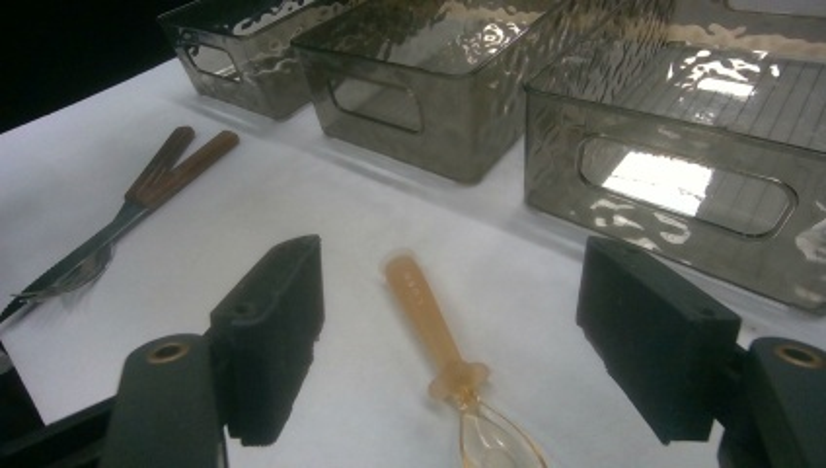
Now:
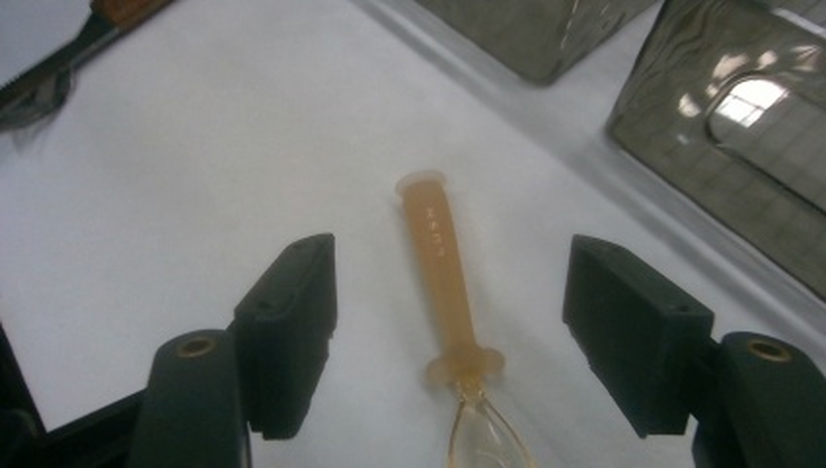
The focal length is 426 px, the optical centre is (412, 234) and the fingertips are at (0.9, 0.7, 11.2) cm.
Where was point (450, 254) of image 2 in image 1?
[429, 301]
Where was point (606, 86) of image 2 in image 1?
[518, 175]
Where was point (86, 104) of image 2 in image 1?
[123, 265]
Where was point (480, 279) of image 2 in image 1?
[457, 321]
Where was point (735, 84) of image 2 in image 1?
[586, 146]
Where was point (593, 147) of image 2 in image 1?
[519, 214]
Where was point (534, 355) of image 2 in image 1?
[513, 364]
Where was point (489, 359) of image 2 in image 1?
[477, 370]
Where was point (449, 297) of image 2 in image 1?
[434, 331]
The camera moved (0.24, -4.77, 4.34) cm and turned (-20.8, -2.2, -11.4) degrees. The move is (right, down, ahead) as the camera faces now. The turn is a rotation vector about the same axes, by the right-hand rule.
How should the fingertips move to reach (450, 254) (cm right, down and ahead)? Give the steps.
Match in image 1: (429, 301)
Lens distortion: small
Corrected for the turn = (429, 301) rotated by (20.8, 2.2, 11.4) degrees = (448, 149)
Disparity in y = 149 - 254 = -105 px
Pixels from centre = 149 - 234 = -85 px
Depth = (focal length × move down - pixels from centre × move ahead) / disparity = (426 × (-4.77) - (-85) × 4.34) / (-105) = (-2032.02 - (-368.9)) / (-105) = -1663.12 / (-105) = 15.8 cm
Right of the camera = (x - centre x) × depth / focal length = (450 - 412) × 15.8 / 426 = 1.4 cm
Down from the camera = (y - centre y) × depth / focal length = (254 - 234) × 15.8 / 426 = 0.7 cm
Offset = (right, down, depth) - fingertips = (1.4, 0.7, 15.8) - (0.9, 0.7, 11.2) = (0.5, 0.0, 4.6) cm
Between the fingers? no
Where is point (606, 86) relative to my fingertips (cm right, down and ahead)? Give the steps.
Match in image 1: (518, 175)
Lens distortion: small
Corrected for the turn = (518, 175) rotated by (20.8, 2.2, 11.4) degrees = (577, 29)
Disparity in y = 29 - 86 = -57 px
Pixels from centre = 29 - 234 = -205 px
Depth = (focal length × move down - pixels from centre × move ahead) / disparity = (426 × (-4.77) - (-205) × 4.34) / (-57) = (-2032.02 - (-889.7)) / (-57) = -1142.32 / (-57) = 20.0 cm
Right of the camera = (x - centre x) × depth / focal length = (606 - 412) × 20.0 / 426 = 9.1 cm
Down from the camera = (y - centre y) × depth / focal length = (86 - 234) × 20.0 / 426 = -6.9 cm
Offset = (right, down, depth) - fingertips = (9.1, -6.9, 20.0) - (0.9, 0.7, 11.2) = (8.2, -7.6, 8.8) cm
Between the fingers? no
